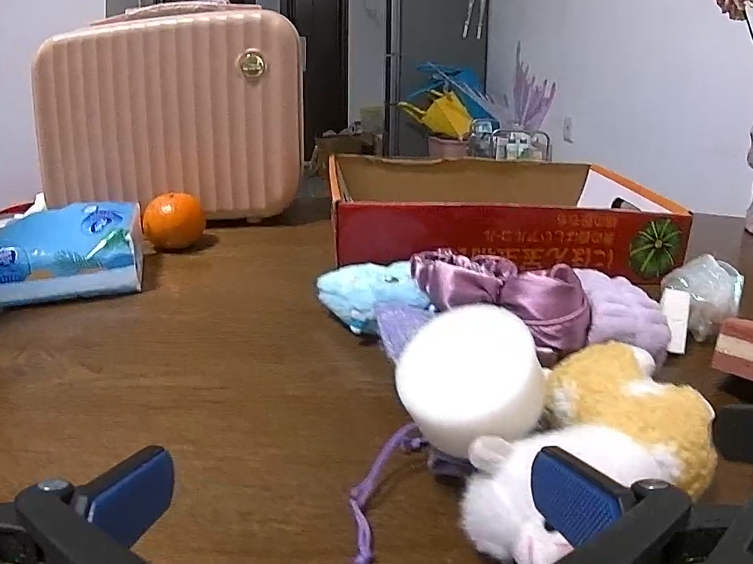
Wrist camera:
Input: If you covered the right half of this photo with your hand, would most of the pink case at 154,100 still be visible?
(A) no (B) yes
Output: B
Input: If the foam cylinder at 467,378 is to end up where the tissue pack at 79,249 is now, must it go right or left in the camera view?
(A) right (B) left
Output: B
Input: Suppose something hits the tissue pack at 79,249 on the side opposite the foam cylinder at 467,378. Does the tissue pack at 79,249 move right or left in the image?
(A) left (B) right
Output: B
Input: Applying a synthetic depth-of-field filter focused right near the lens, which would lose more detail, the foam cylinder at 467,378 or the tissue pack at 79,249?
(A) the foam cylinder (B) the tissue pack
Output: B
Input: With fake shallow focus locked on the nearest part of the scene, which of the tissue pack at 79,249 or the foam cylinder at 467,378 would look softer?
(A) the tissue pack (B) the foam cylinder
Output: A
